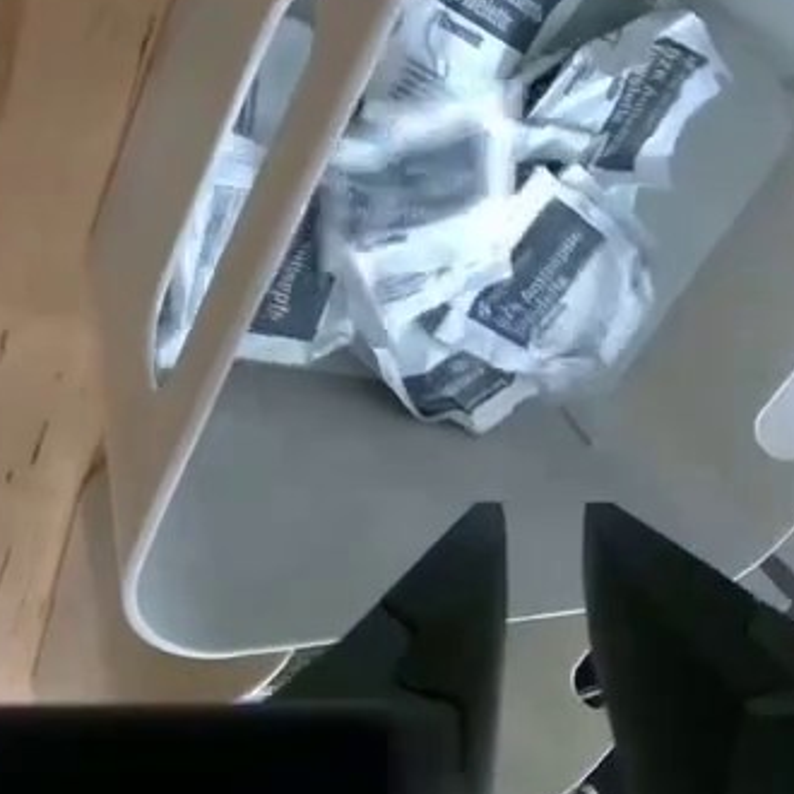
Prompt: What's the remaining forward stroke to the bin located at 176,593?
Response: Approximately 1.5 centimetres.

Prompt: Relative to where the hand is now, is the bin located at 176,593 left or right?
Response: left

